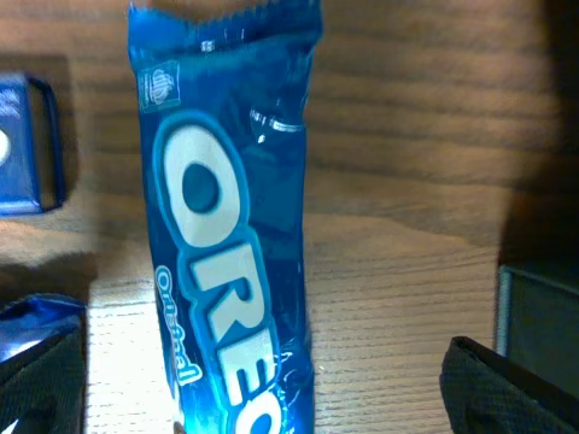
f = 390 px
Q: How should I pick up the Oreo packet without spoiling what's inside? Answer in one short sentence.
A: Grip it gently by its sides so the biscuits don't get crushed.
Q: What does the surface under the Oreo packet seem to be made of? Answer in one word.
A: Wood
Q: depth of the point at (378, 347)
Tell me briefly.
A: Around 15.0 cm.
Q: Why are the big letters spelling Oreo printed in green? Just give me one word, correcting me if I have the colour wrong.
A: White
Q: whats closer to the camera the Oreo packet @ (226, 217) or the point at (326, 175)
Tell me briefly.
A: Going with the Oreo packet @ (226, 217).
